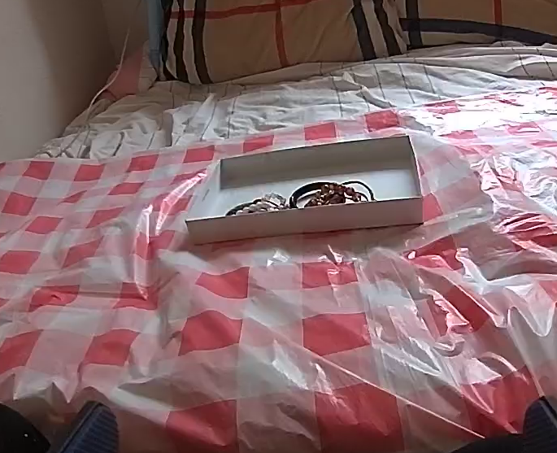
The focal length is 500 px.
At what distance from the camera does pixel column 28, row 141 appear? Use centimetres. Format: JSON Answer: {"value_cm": 115.7}
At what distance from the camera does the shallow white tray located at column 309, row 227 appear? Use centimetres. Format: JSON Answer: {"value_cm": 59.6}
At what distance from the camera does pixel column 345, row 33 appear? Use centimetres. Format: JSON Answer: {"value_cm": 118.7}
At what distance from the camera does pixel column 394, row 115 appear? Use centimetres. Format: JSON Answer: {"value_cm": 87.9}
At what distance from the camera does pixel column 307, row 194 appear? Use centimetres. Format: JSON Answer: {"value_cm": 68.3}
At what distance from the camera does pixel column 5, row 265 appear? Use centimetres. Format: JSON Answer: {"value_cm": 64.6}
